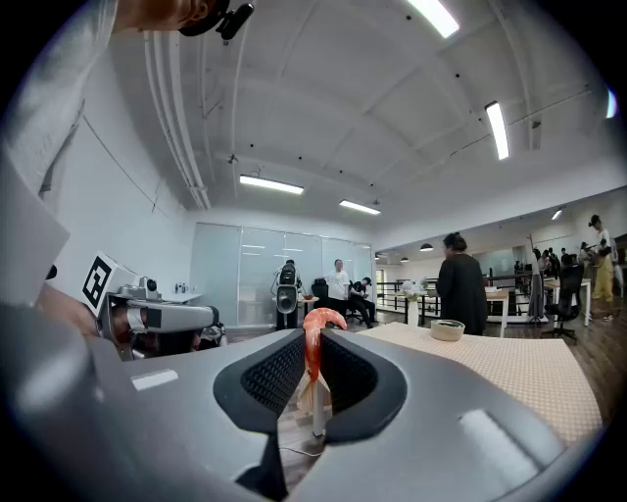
1. Camera distance of the spot at pixel 193,272?
Approximately 2.64 metres.
2. Need depth of the spot at pixel 232,309 from the camera.
Approximately 2.88 metres.
3. What is the distance between the camera and the spot at pixel 266,128?
Approximately 2.15 metres.
